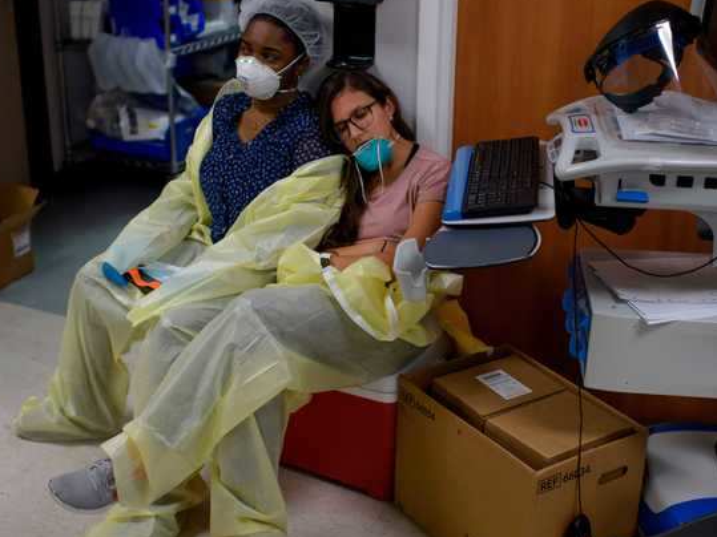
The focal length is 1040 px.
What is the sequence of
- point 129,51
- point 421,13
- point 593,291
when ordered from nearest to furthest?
point 593,291 < point 421,13 < point 129,51

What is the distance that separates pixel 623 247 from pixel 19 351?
5.89 feet

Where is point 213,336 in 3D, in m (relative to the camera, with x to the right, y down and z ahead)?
(-0.30, 0.14, 2.12)

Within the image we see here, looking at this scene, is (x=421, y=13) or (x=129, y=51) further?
(x=129, y=51)

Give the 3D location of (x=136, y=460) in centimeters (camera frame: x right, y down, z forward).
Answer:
(-45, 39, 211)

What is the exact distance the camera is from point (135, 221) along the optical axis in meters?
2.62

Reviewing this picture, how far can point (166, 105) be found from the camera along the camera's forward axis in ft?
14.2

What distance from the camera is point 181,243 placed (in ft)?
8.73

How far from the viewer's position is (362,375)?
226cm

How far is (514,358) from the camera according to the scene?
7.91 feet

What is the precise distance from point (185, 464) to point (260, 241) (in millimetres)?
553

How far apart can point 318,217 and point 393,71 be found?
1.42 feet

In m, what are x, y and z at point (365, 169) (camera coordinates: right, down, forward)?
(0.02, -0.23, 2.38)

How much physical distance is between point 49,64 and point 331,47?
212 cm

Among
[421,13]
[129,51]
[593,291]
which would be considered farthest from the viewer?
[129,51]

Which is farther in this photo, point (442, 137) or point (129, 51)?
point (129, 51)

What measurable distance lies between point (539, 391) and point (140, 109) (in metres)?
2.64

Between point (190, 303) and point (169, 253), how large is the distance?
374 millimetres

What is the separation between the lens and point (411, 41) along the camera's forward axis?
98.3 inches

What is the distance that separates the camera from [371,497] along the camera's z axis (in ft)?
8.13

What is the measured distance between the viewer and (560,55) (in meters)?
2.42

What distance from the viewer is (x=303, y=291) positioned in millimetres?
2195
